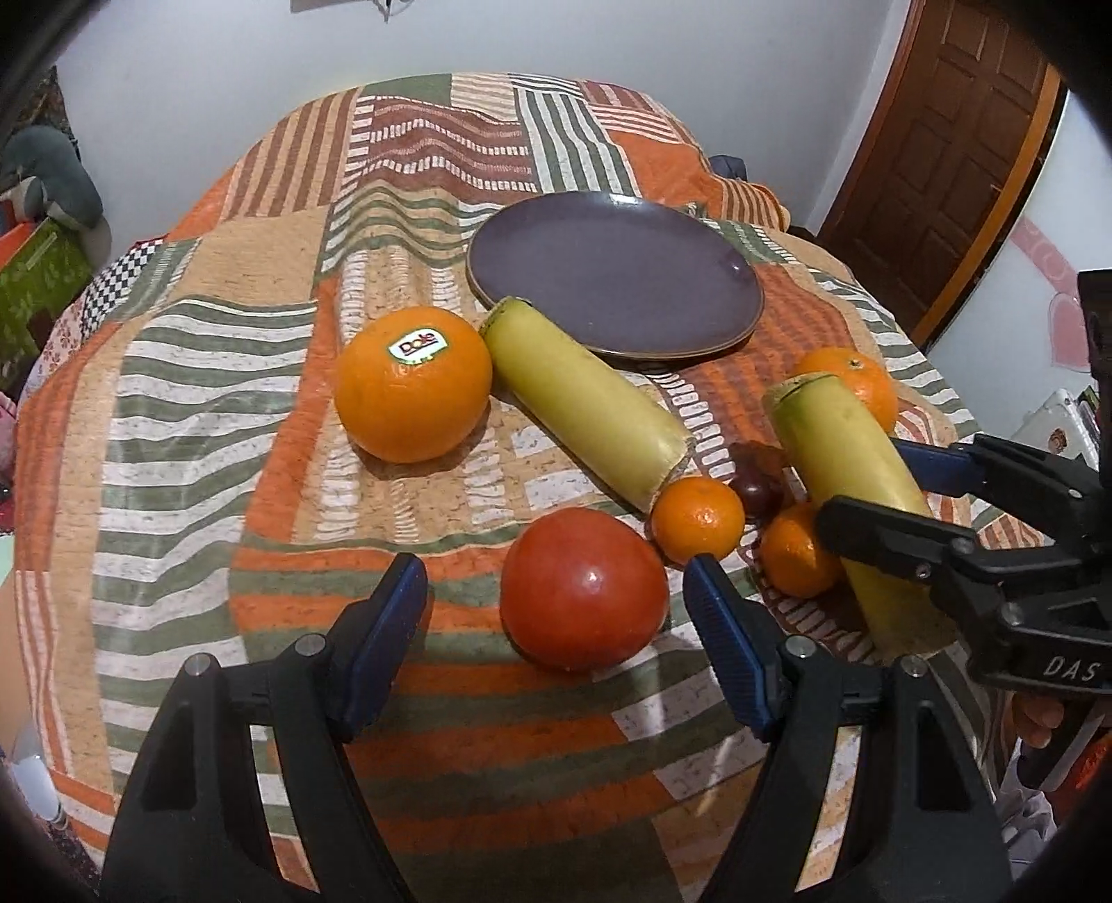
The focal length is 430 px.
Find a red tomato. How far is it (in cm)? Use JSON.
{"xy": [584, 587], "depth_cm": 10.2}
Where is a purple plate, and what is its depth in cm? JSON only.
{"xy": [631, 277], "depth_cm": 25.5}
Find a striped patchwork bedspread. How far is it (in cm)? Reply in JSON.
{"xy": [199, 503], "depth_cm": 14.3}
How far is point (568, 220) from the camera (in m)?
0.283
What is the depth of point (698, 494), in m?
0.140
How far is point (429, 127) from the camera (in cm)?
30.6
